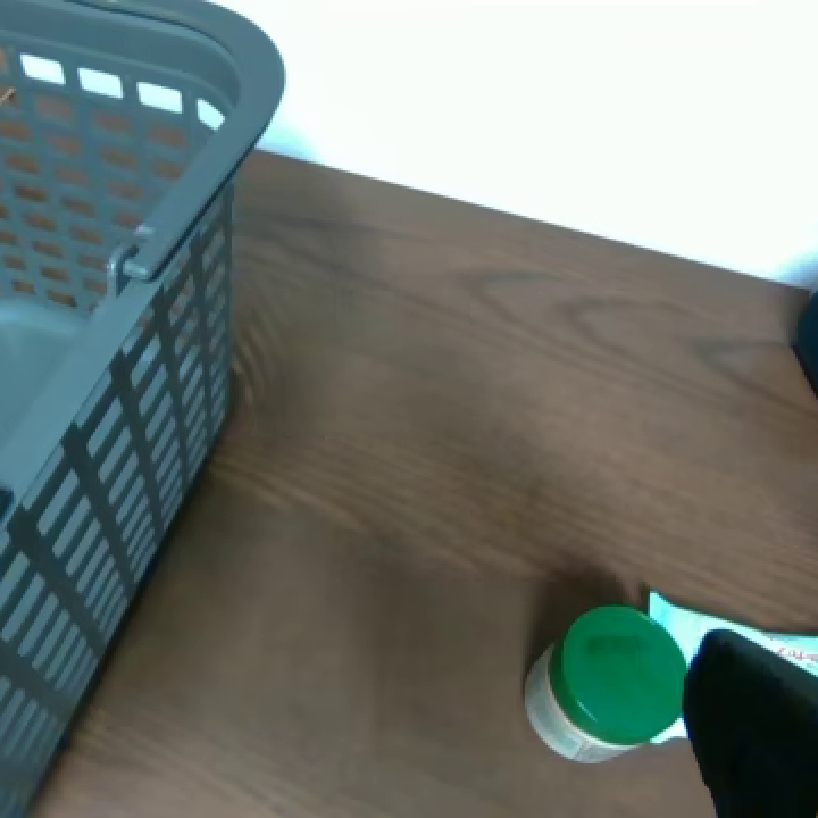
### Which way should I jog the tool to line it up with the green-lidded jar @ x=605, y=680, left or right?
Right

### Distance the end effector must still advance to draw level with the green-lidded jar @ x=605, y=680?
About 204 millimetres

